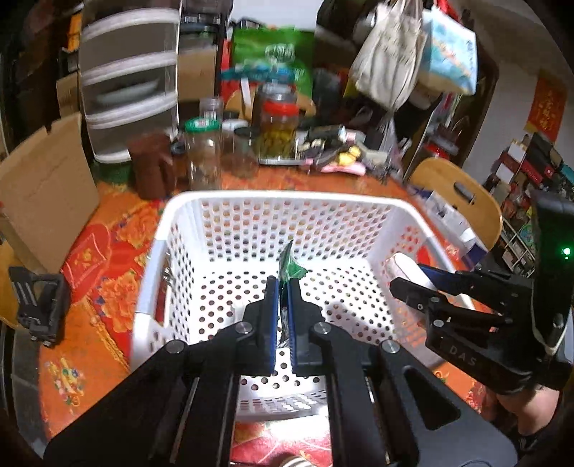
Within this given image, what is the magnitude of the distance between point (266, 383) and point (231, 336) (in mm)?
182

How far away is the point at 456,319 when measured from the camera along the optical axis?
0.10 meters

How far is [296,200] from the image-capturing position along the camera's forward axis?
0.25 metres

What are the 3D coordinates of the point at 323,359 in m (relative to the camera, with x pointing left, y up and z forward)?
(-0.015, -0.046, 0.066)

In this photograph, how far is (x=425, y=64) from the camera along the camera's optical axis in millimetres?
476

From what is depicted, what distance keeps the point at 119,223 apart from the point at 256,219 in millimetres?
285

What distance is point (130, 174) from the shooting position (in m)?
0.41

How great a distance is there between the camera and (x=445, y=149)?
1.54 m

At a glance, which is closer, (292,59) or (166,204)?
(166,204)

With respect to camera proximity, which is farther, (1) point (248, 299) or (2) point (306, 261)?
(2) point (306, 261)

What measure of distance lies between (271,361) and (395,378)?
4.2 centimetres

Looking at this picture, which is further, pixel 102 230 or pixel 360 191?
pixel 360 191

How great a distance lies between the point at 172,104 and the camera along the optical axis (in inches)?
15.89

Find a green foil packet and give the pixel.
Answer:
[290,264]

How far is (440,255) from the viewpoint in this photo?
0.21 meters

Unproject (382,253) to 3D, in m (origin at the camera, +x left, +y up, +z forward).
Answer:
(-0.157, -0.042, 0.315)

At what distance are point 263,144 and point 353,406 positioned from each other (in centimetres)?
54.1

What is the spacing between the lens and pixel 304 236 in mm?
292
